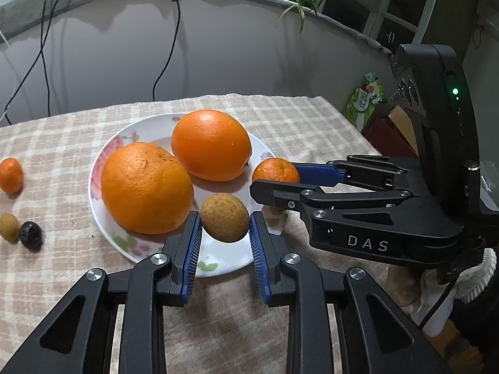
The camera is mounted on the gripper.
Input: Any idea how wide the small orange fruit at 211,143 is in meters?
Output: 0.07 m
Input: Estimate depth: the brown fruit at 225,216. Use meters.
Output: 0.11 m
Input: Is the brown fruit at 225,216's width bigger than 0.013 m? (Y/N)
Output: Y
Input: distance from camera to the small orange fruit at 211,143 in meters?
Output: 0.18 m
